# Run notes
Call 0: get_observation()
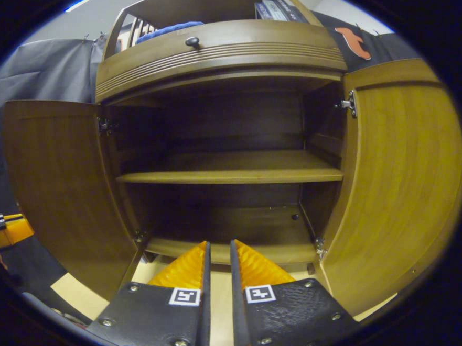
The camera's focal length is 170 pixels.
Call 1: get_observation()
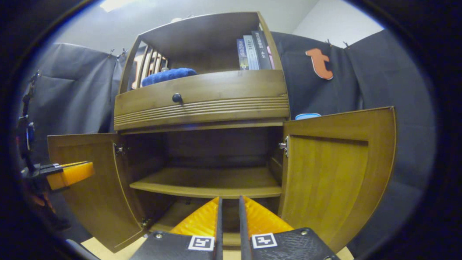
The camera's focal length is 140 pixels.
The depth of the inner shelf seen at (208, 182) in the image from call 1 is 44.5 centimetres.
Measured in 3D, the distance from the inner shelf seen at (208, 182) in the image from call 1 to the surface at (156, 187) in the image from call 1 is 18.8 centimetres.
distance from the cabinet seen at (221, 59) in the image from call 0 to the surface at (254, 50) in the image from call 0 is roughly 6.3 centimetres
